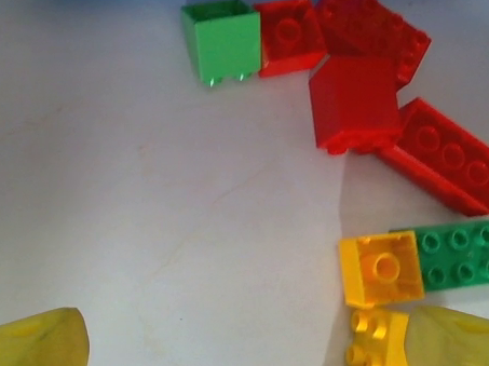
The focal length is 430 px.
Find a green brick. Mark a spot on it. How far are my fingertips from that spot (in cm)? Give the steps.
Where the fingertips would meet: at (246, 329), depth ≈ 9.4 cm
Green brick: at (222, 28), depth ≈ 19.4 cm
Forward = object depth - fingertip depth = 19.4 - 9.4 = 10.0 cm
Right of the fingertips ≈ -0.9 cm
Down from the fingertips ≈ -10.0 cm
Straight-line distance = √(forward² + right² + down²) = √(10.0² + (-0.9)² + (-10.0)²) = 14.2 cm
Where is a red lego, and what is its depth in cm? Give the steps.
Location: (456, 166)
Opposite edges: (427, 190), (468, 132)
Apparent size = √((468 - 427)² + (190 - 132)²) = 71 px
Real size ≈ 3.6 cm
Distance = focal length · real size / apparent size = 430 · 3.6 / 71 = 21.8 cm
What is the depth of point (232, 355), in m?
0.195
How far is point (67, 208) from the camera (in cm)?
19.3
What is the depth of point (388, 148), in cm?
20.9
